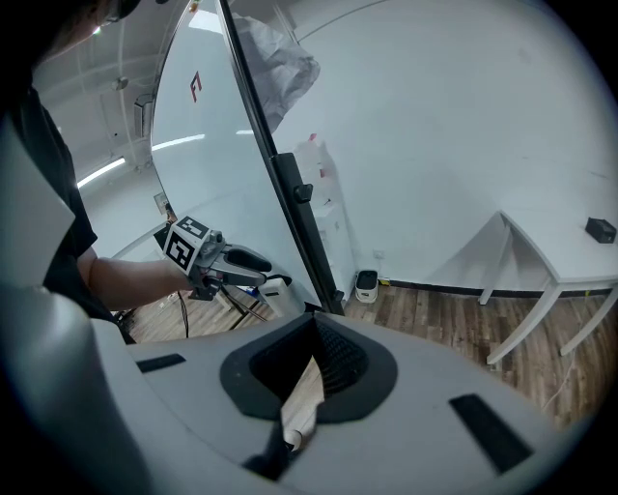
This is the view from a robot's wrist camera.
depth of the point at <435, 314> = 86cm.
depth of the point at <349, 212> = 109cm.
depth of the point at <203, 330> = 142cm.
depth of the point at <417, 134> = 60cm.
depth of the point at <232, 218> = 33cm.
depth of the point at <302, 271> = 29cm.
